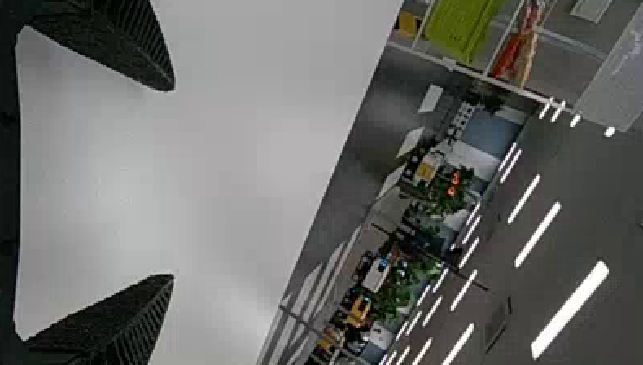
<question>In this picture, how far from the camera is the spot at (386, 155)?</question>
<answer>That's 545.1 cm.</answer>
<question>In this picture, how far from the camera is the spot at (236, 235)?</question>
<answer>That's 41.1 cm.</answer>
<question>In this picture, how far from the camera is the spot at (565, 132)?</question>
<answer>That's 687.0 cm.</answer>
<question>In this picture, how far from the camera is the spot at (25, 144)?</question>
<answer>That's 16.6 cm.</answer>
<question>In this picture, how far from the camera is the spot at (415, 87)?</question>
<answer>That's 497.9 cm.</answer>
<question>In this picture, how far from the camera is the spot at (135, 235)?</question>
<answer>That's 26.3 cm.</answer>
